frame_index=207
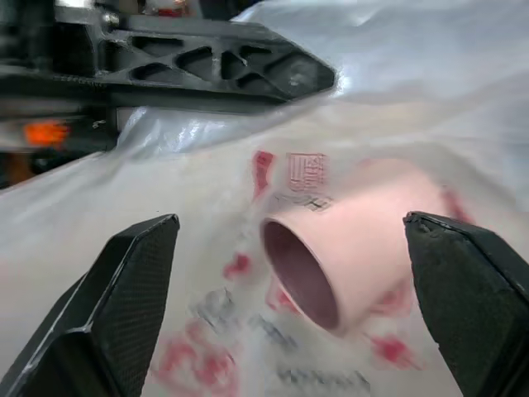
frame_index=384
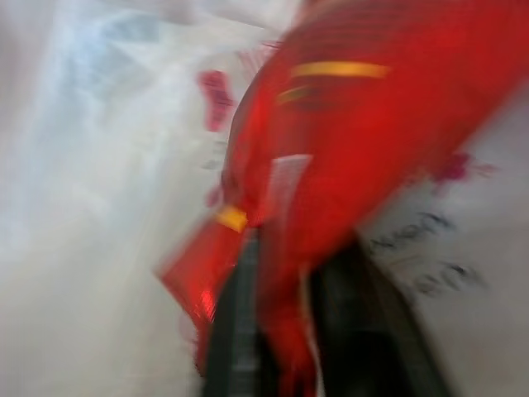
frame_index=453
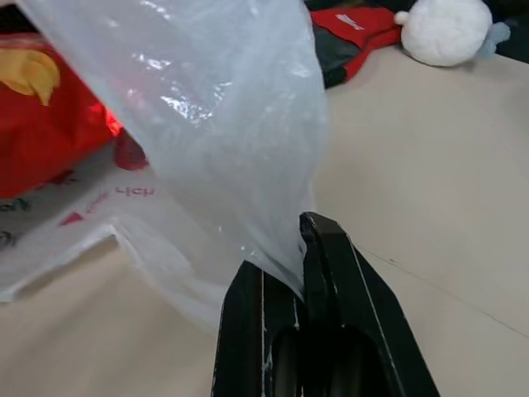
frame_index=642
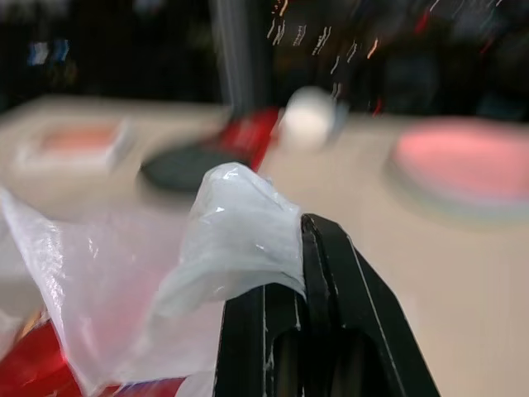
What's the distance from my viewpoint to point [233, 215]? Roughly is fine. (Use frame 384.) 4 inches
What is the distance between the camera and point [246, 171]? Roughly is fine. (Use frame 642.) 4 inches
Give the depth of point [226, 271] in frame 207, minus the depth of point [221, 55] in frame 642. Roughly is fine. -23 inches
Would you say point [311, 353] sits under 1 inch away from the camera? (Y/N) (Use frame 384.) N
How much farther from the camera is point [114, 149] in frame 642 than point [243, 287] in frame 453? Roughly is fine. 18 inches
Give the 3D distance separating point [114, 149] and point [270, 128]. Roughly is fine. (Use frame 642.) 10 inches
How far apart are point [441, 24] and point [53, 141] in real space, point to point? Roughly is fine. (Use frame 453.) 15 inches
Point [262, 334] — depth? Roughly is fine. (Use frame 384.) 2 inches
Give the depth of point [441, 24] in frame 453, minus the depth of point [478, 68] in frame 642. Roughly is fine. -20 inches
